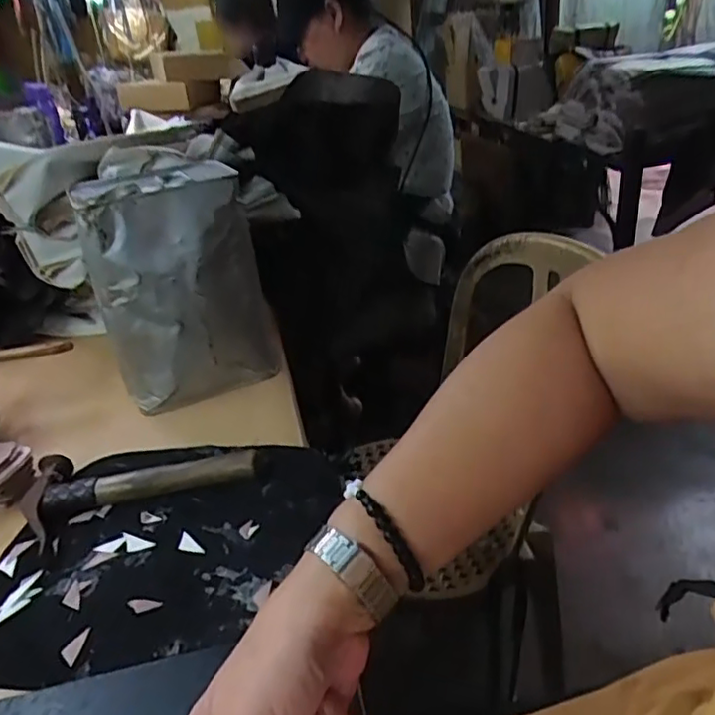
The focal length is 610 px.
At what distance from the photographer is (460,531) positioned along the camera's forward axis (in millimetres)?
304

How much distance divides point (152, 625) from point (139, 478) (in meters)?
0.15

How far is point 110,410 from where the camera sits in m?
0.64

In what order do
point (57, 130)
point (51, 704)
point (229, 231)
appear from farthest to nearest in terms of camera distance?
point (57, 130) > point (229, 231) > point (51, 704)

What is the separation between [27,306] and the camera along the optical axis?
80.1 centimetres

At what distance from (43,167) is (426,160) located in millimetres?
701

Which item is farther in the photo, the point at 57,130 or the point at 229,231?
the point at 57,130

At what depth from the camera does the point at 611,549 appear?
138.8 centimetres

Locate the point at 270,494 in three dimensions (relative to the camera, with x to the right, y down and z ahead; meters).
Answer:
(-0.073, 0.114, 0.509)

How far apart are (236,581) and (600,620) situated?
108.5cm

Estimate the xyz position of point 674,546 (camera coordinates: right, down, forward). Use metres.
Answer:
(0.731, 0.436, 1.404)

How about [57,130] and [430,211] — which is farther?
[57,130]

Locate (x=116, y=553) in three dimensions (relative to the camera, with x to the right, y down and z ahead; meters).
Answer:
(-0.186, 0.151, 0.470)

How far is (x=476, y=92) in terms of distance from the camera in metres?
2.64

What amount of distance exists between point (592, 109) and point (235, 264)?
183.2cm

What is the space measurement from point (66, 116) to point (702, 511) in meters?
1.87

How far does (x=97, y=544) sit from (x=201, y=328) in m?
0.23

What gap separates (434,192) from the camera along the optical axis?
123.4cm

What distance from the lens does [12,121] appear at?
1346mm

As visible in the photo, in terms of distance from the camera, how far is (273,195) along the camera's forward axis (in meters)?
0.81

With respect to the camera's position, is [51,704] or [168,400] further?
[168,400]

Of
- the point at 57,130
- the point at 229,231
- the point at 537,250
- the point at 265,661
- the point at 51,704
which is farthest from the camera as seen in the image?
the point at 57,130

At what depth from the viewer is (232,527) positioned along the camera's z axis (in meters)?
0.48
